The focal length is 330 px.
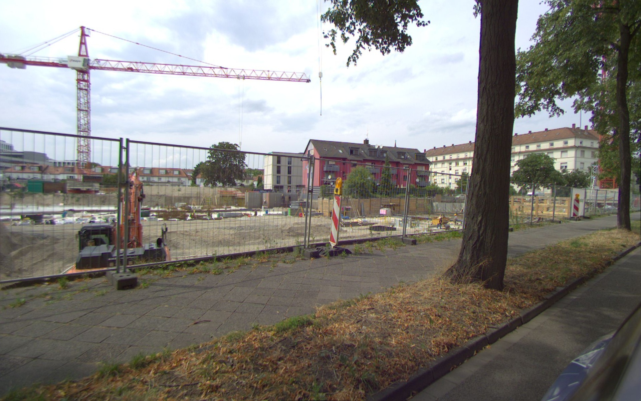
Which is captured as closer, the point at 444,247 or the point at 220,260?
the point at 444,247

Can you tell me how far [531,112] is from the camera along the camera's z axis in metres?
14.5

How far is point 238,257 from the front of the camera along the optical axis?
72.2 feet

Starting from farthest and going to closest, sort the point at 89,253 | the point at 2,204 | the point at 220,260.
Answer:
1. the point at 2,204
2. the point at 220,260
3. the point at 89,253

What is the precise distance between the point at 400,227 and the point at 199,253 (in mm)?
28356

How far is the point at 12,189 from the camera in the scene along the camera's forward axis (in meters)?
77.1

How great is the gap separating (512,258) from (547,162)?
239ft

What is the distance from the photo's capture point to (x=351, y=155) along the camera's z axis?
79.1m

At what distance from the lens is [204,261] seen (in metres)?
20.6

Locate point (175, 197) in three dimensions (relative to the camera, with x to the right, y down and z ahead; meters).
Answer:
(-33.29, 0.30, 78.21)

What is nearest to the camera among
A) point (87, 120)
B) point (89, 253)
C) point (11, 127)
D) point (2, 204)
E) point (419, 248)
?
point (11, 127)

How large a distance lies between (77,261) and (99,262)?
55 cm

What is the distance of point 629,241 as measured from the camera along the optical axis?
34.6 feet

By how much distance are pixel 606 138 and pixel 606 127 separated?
712 millimetres

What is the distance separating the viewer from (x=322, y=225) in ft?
117

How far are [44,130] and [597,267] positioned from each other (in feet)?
32.0

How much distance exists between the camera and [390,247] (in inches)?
320

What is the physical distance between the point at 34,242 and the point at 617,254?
27.7 meters

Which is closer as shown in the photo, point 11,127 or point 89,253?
point 11,127

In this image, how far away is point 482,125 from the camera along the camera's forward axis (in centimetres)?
477

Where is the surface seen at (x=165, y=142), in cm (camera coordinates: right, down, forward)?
(-226, -78, 497)

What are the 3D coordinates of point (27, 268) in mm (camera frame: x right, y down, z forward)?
(-14941, 3591, 17158)

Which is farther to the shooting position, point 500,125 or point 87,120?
point 87,120
